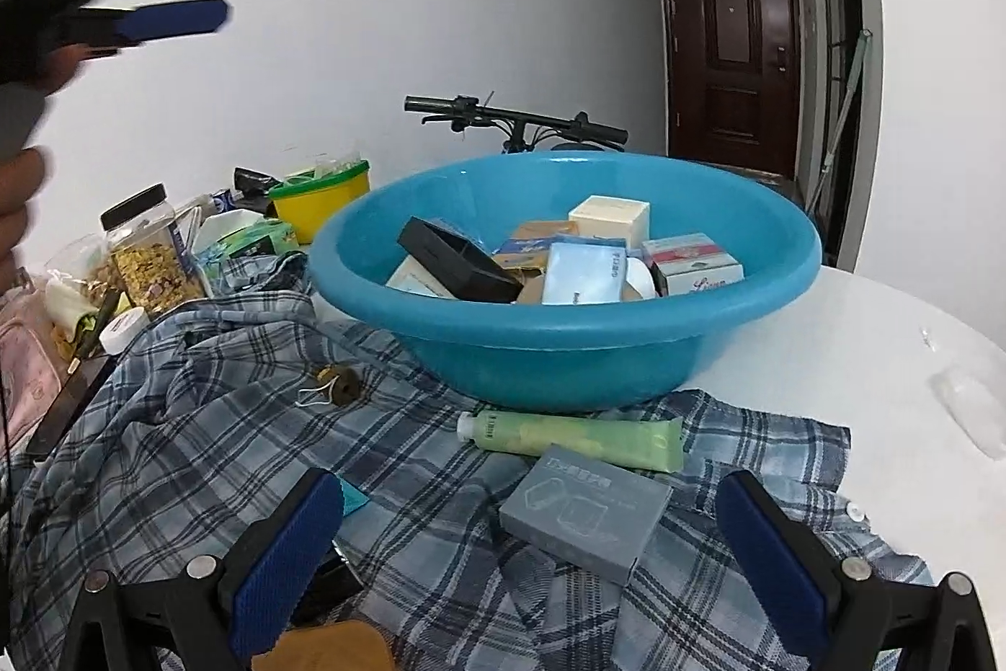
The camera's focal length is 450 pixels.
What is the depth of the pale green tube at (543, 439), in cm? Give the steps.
Actual span ≈ 11.9 cm
Edges: (458, 436), (683, 446)
Apparent span = sqrt((683 - 458)^2 + (446 - 436)^2) = 225 px
Depth = focal length * actual span / apparent span = 450 * 11.9 / 225 = 23.8 cm
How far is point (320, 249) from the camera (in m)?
0.247
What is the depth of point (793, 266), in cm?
18.6
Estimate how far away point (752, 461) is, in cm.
21.1
